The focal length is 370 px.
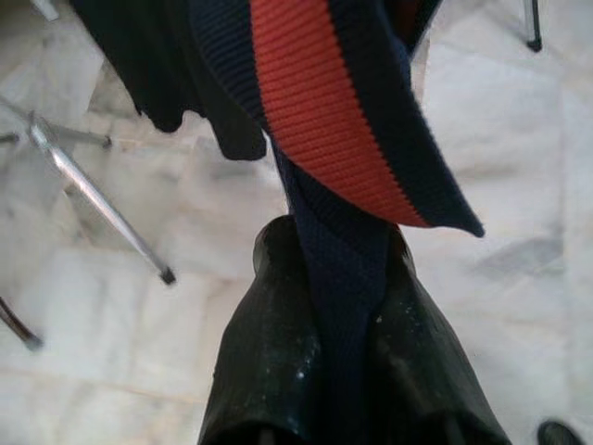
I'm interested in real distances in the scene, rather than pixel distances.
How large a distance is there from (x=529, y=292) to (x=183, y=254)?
0.706 m

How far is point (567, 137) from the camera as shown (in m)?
0.826

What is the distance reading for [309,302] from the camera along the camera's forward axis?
6.0cm

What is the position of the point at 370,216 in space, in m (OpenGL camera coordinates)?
(0.012, 0.001, -0.061)

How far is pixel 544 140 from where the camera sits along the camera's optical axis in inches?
32.69

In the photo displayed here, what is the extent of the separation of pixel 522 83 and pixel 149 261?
95.2 centimetres

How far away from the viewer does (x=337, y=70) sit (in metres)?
0.061

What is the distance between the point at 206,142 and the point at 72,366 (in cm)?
58.1

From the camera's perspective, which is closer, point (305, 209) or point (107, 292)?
point (305, 209)

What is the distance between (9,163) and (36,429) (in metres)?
0.674

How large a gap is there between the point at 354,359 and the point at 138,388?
81.1cm

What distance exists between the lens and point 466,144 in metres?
0.848

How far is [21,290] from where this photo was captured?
33.16 inches

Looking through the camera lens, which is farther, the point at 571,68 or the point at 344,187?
the point at 571,68

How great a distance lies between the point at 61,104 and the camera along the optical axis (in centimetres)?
106.6

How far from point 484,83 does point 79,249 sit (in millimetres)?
1045

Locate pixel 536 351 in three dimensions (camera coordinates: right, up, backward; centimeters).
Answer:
(42.6, -22.7, -65.7)

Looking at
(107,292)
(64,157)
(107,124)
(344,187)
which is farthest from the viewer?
(107,124)

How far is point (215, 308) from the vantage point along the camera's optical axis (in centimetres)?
77.4

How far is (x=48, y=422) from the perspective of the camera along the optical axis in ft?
2.446

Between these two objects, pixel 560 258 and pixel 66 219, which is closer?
pixel 560 258

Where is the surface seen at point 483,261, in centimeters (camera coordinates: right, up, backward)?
(37.4, -7.6, -74.5)

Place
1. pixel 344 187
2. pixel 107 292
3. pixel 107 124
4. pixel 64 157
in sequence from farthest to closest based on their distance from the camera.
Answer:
pixel 107 124, pixel 107 292, pixel 64 157, pixel 344 187
